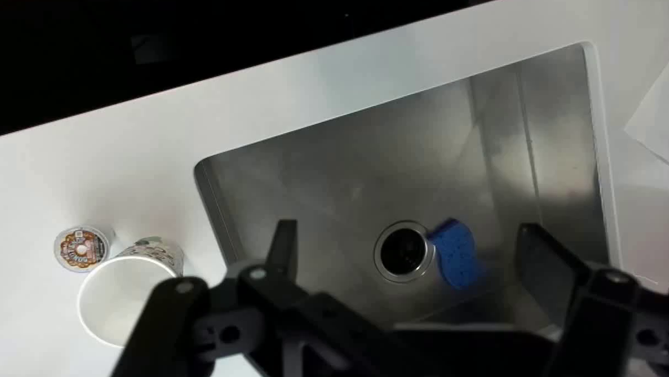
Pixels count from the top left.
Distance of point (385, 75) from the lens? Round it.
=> 18 inches.
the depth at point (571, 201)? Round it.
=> 22 inches.
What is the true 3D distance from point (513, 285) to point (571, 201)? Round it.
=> 5 inches.
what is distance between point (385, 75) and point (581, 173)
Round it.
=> 12 inches.
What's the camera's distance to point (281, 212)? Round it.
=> 19 inches.
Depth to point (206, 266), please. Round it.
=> 18 inches.
